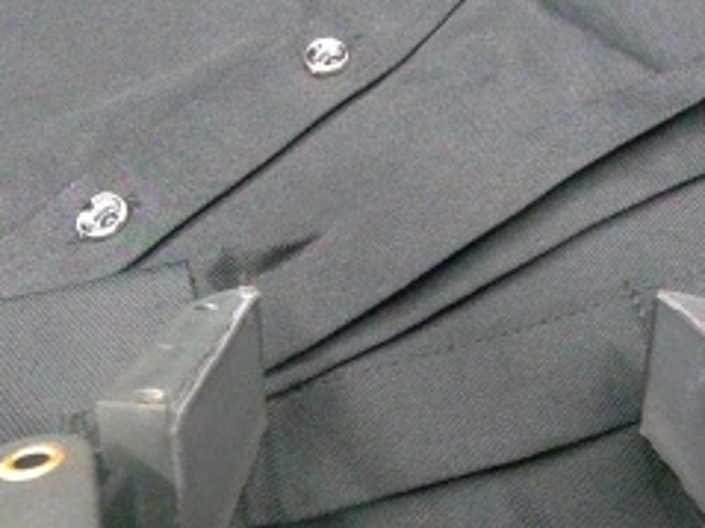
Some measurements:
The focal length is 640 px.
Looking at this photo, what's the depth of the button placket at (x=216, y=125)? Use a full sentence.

Seen from the camera, the button placket at (x=216, y=125) lies at a depth of 6.0 inches.

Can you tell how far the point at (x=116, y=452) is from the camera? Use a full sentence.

Along the camera's viewing axis, the point at (x=116, y=452) is 2.6 inches out.

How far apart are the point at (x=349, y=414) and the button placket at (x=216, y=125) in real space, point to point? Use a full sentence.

The direct distance between the point at (x=349, y=414) and the button placket at (x=216, y=125) works out to 3.1 inches.

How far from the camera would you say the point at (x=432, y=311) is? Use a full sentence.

Seen from the camera, the point at (x=432, y=311) lies at a depth of 4.6 inches.

